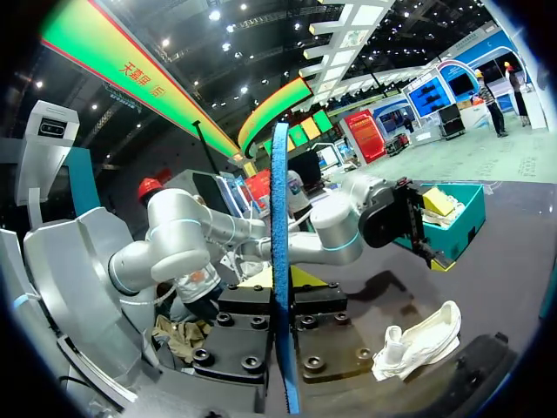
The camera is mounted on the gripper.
What's the straight distance from the insole @ 280,219 over to the surface at 224,106, in meters? -> 8.03 m
Can you tell if the insole @ 280,219 is more than 0.07 m away from the camera? -> yes
How far off is the surface at 351,279 from whoever took this picture, in meters? -> 0.63 m
If I'm looking through this camera, how far away is the surface at 259,344, in meters? -> 0.06 m
The surface at 191,345 is how far from the camera, in meters? -> 1.06 m
What's the spatial distance between the surface at 244,111 and the surface at 351,279, in meters? -> 8.34 m
What distance separates the surface at 199,117 from the camera, in meters? -> 6.03 m
